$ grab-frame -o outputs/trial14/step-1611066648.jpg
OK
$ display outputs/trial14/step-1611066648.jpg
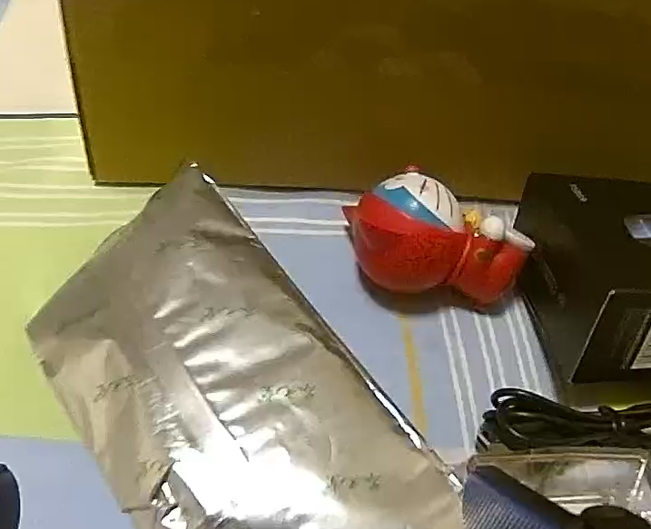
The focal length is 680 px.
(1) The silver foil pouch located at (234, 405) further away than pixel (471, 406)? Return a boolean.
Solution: False
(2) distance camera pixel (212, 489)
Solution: About 17.0cm.
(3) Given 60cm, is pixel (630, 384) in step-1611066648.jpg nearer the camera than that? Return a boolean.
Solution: True
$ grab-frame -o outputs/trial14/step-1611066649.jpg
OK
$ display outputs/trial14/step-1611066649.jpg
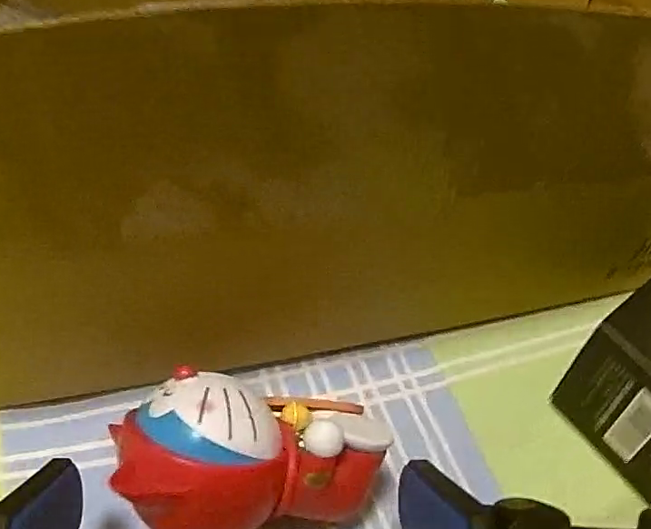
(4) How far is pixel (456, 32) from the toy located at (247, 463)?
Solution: About 10.6cm.
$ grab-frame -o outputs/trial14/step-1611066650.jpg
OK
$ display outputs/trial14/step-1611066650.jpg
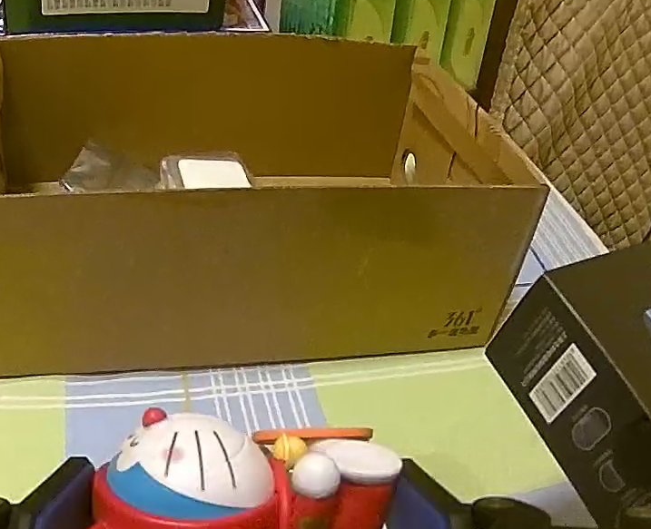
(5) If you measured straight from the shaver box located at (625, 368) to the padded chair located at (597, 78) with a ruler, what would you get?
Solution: About 82.9cm.
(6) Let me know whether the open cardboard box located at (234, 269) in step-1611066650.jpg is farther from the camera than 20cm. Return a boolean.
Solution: True
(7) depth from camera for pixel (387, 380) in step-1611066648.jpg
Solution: About 24.5cm.
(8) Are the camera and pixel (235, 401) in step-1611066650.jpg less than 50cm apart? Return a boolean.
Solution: True
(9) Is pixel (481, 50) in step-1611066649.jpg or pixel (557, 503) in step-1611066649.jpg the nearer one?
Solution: Pixel (481, 50) in step-1611066649.jpg.
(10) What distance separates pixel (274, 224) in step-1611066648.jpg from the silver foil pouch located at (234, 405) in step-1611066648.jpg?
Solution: About 11.6cm.
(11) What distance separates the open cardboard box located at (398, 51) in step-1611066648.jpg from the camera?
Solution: About 23.7cm.
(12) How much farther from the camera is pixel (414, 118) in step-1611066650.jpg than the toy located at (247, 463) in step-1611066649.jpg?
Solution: 38.9cm.
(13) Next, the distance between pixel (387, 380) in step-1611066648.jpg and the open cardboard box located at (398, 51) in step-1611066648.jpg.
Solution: About 12.0cm.
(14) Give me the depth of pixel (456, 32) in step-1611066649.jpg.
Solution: About 13.8cm.
